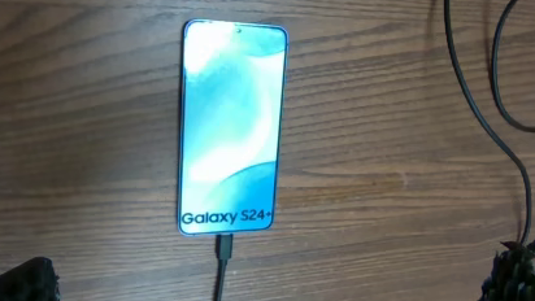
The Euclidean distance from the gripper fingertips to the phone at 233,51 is 22.3 cm.
